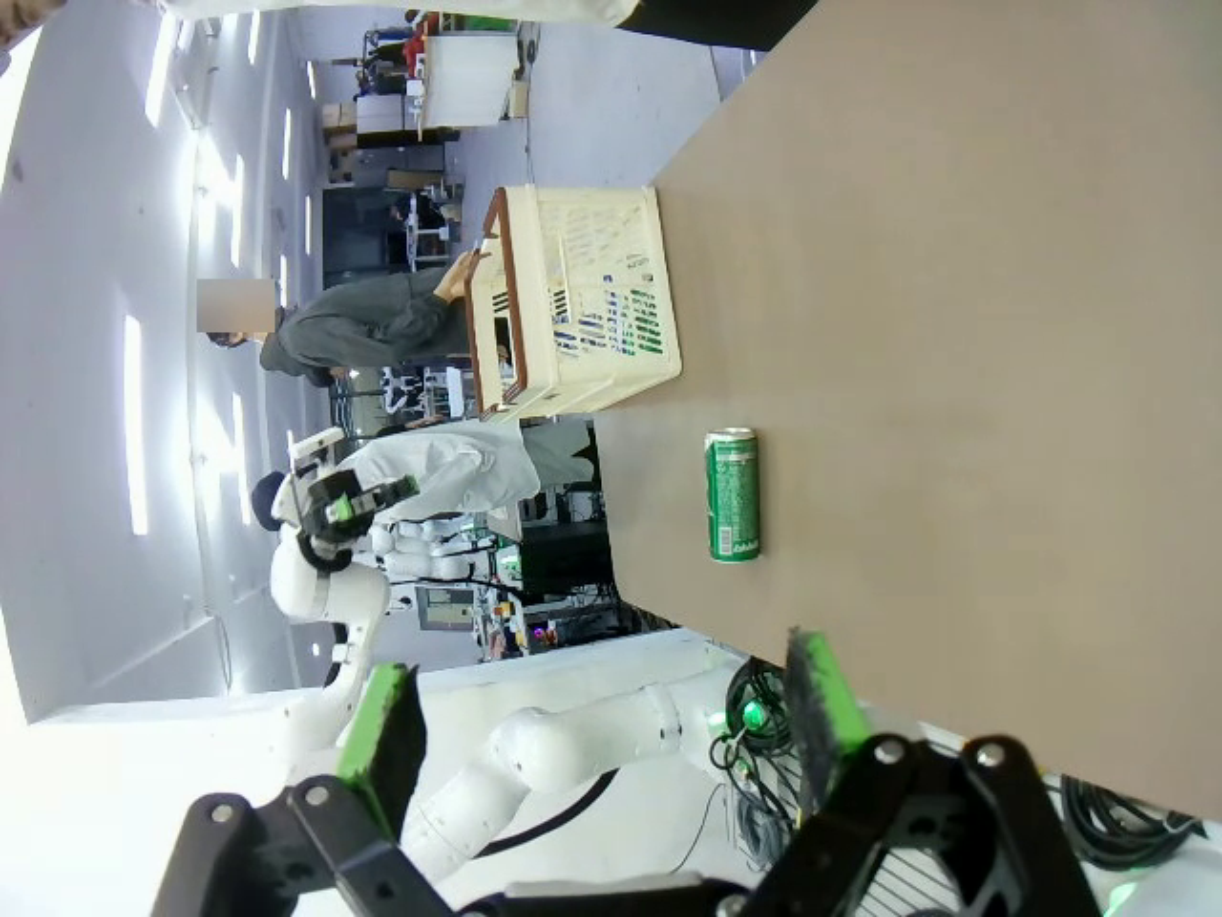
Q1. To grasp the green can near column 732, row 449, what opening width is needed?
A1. Approximately 51 mm.

